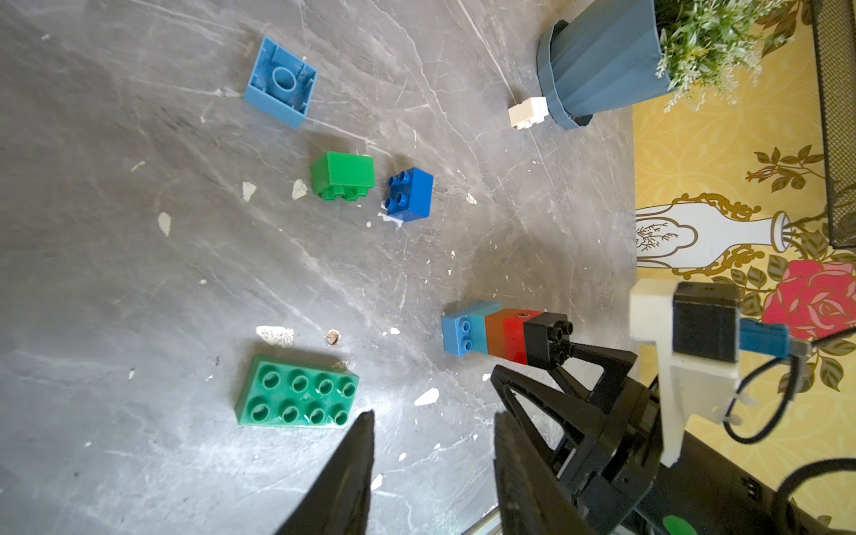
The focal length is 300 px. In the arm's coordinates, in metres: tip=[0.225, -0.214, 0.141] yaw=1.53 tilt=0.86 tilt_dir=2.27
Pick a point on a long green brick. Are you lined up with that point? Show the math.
Long green brick: at (297, 394)
Where the gripper would land, going straight down: (299, 353)
Error right in the image ≈ -0.006 m
Error up in the image ≈ -0.018 m
Image right, in the arm's axes = (cos(yaw), sin(yaw)) = (cos(1.53), sin(1.53)) = (0.041, 0.999)
Image up, in the arm's axes = (-sin(yaw), cos(yaw)) = (-0.999, 0.041)
Move = error right × image right + error up × image up = -0.006 × (0.041, 0.999) + (-0.018) × (-0.999, 0.041) = (0.018, -0.007) m
Target = tip + move = (0.225, -0.214) + (0.018, -0.007) = (0.243, -0.221) m
Distance to move = √(0.018² + (-0.007)²) = 0.019 m
Lined up (within 0.02 m)? 0.019 < 0.02, so yes
